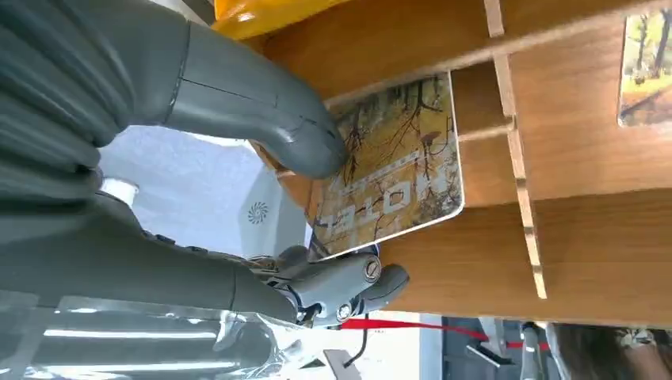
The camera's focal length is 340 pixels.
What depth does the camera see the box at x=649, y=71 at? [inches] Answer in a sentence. From where the picture was taken, the box at x=649, y=71 is about 5.2 in away.
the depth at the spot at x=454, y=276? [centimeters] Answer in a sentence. The range from the camera to the spot at x=454, y=276 is 21.2 cm.
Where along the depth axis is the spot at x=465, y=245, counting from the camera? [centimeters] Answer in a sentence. From the lens, the spot at x=465, y=245 is about 21.5 cm away.
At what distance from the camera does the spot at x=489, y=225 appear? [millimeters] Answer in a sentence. From the lens, the spot at x=489, y=225 is about 211 mm away.
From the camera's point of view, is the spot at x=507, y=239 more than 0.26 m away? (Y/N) N
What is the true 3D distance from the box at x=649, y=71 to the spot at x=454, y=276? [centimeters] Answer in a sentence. Measured in 3D, the distance from the box at x=649, y=71 to the spot at x=454, y=276 is 13.6 cm.
